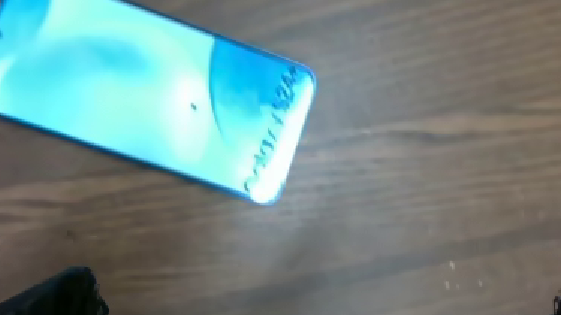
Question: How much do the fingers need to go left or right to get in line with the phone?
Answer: Left by 9.8 centimeters.

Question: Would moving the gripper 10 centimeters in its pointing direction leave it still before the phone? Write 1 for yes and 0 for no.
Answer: 1

